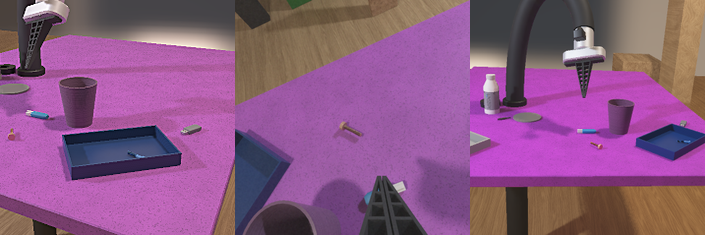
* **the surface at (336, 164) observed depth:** 29 cm.
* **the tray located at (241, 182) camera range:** 32 cm.
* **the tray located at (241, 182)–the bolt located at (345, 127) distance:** 20 cm.
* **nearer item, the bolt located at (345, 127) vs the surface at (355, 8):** The bolt located at (345, 127).
